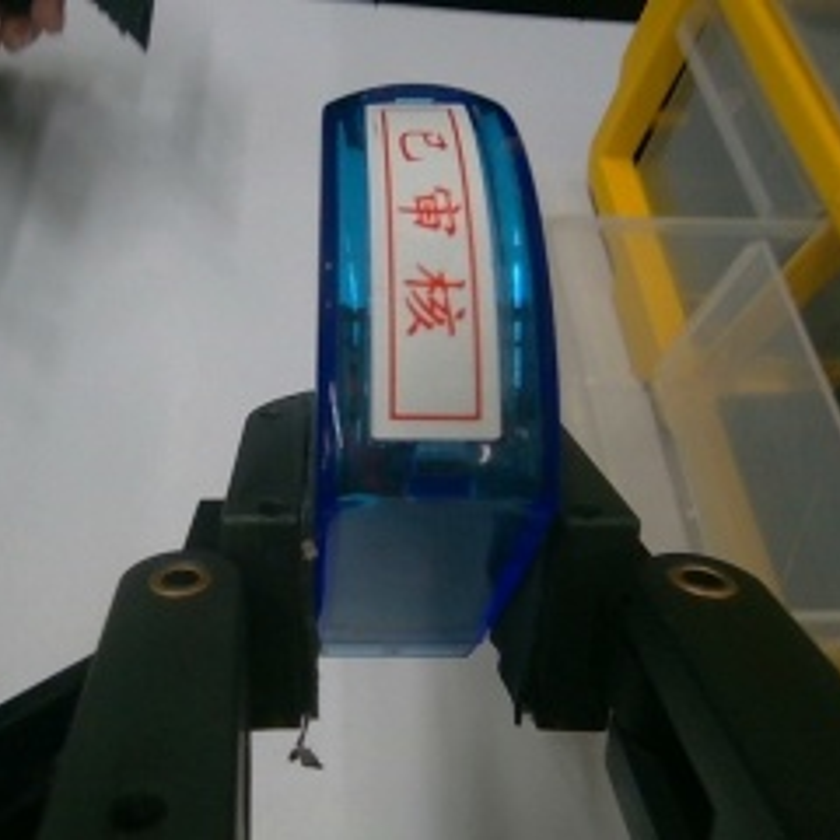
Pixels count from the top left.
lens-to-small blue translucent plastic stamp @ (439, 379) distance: 2.8 inches
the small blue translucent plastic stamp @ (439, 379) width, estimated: 0.9 inches
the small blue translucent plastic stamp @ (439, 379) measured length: 2.6 inches
